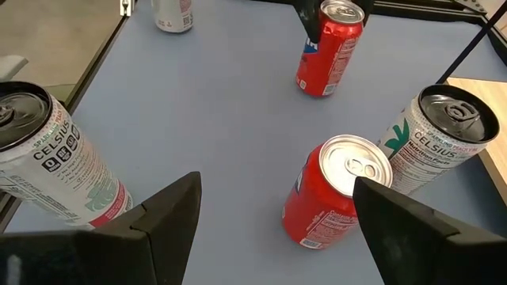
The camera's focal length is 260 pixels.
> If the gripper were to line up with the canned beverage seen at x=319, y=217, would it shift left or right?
Right, no doubt.
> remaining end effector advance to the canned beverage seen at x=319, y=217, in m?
Around 0.070 m to go.
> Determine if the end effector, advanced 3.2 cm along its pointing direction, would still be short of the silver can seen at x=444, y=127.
Yep
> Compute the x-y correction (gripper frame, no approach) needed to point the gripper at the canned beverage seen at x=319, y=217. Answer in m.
The gripper should go 0.038 m right and 0.067 m down.
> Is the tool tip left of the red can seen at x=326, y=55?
Yep
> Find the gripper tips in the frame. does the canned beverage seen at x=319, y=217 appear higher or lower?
In the frame, the canned beverage seen at x=319, y=217 appears lower than the gripper tips.
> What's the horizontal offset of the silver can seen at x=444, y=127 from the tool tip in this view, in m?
About 0.116 m right, I think.
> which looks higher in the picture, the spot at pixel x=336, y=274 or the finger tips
The finger tips are higher in the picture.
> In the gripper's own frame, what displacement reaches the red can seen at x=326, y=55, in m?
In gripper coordinates, the offset from the fingertips to the red can seen at x=326, y=55 is 0.079 m right, 0.046 m up and 0.251 m forward.
